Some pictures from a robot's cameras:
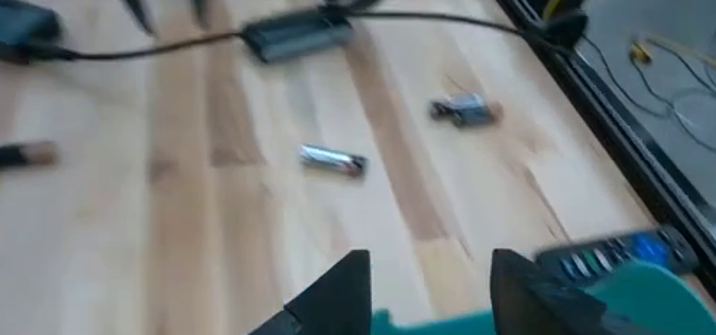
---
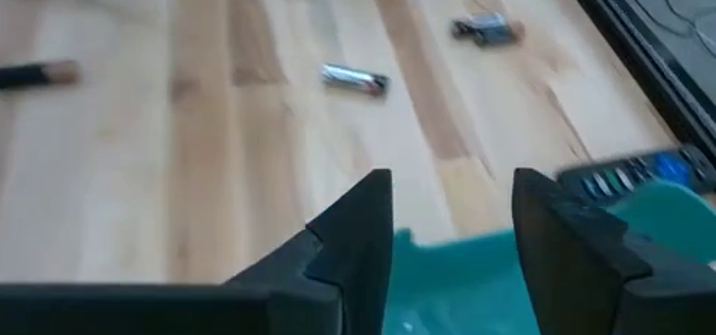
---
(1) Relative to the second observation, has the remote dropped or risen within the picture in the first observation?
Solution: Dropped
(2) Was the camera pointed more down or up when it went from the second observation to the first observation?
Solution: Up
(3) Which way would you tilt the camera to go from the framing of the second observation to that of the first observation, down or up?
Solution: Up
